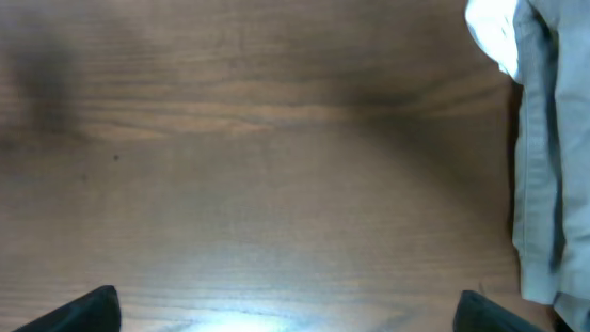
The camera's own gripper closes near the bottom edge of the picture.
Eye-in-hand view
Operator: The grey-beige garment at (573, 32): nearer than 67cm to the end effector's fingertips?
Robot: Yes.
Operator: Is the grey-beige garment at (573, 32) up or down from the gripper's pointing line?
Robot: Up.
